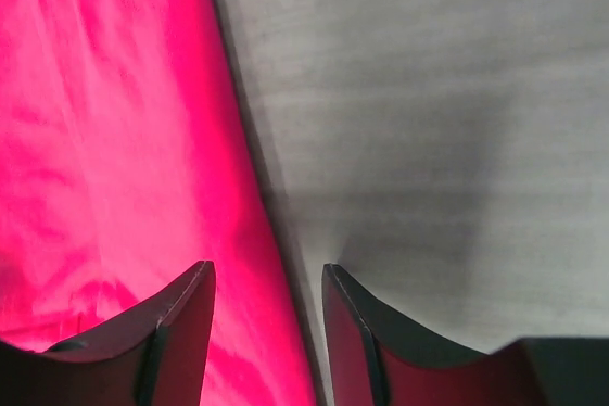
**How far ahead, along the approach direction, is the red cloth seen at (90, 166) from the gripper fingers?**
About 5.9 cm

**How much lateral travel brings the tool tip in line with the red cloth seen at (90, 166)?**
Left by 8.1 cm

